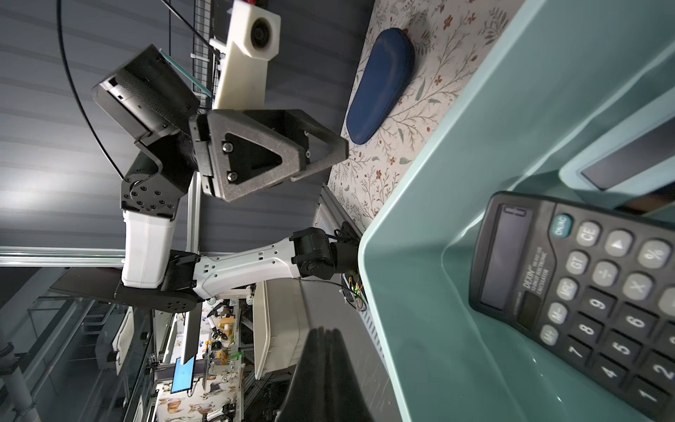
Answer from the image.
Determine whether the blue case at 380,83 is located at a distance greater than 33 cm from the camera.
yes
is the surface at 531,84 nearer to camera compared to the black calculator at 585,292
yes
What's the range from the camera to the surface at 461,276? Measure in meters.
~0.26 m
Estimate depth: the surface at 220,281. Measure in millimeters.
~440 mm
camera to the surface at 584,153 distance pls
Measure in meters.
~0.18 m
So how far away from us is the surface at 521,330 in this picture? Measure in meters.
~0.22 m
